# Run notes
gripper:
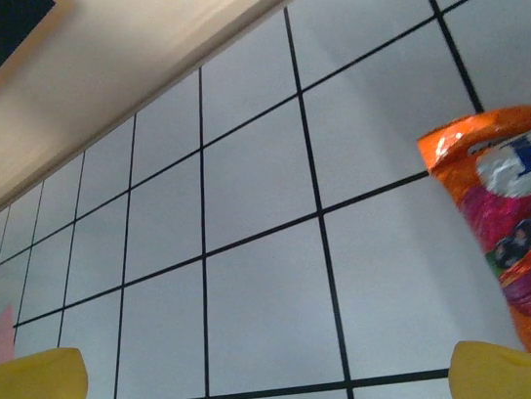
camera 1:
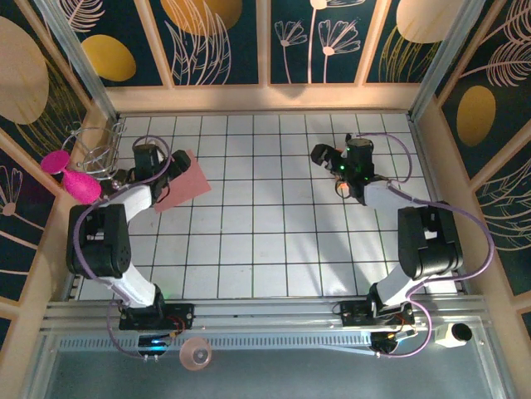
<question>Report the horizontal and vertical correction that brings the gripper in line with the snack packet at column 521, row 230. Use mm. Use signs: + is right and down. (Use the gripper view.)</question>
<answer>(+103, -2)</answer>
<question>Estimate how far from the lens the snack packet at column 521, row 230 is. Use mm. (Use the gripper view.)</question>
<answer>151</answer>
